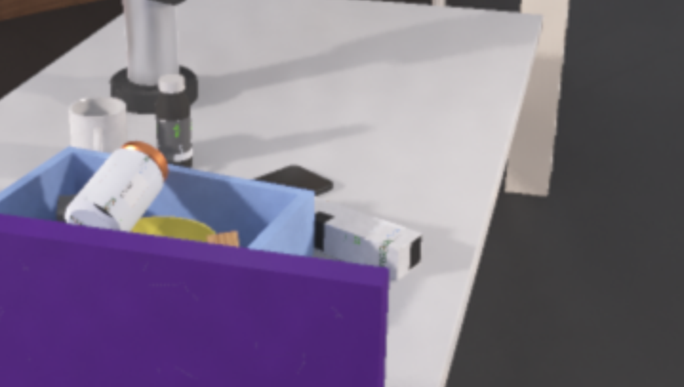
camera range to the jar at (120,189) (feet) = 3.7
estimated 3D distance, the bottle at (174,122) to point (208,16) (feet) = 2.1
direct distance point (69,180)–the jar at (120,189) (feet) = 0.6
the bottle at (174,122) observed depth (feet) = 4.5
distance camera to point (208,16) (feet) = 6.5
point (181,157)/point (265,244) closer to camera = point (265,244)
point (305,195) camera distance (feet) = 3.9
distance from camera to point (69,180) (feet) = 4.2
